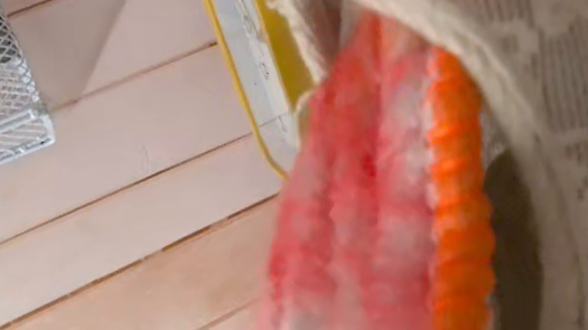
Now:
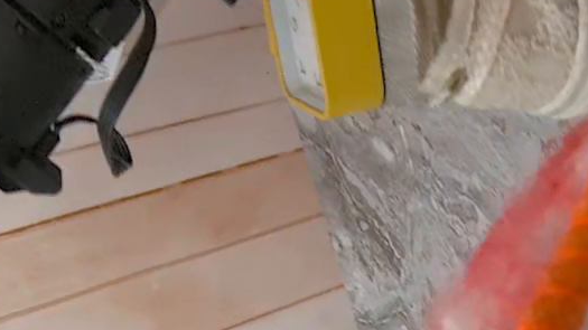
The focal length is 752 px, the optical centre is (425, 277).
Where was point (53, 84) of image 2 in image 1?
moved
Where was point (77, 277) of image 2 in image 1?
out of view
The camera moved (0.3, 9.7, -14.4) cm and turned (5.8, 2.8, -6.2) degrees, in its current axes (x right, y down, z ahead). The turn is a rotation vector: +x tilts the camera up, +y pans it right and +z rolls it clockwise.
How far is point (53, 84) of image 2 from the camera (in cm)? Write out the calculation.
Same point in image 1: it moved, so can't triangulate
Estimated depth ≈ 27.6 cm
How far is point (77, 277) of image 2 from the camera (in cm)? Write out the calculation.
Same point in image 1: out of view, so can't triangulate
Estimated depth ≈ 66.7 cm
